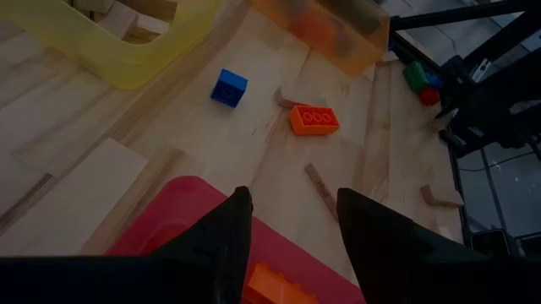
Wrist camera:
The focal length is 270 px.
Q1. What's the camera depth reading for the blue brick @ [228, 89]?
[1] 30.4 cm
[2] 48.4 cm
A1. [1]

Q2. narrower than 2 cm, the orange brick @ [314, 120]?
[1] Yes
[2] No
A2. [2]

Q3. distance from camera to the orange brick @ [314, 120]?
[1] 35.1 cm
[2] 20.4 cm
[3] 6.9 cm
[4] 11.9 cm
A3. [1]

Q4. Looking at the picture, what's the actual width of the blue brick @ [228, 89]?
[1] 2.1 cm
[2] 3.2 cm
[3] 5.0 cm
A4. [2]

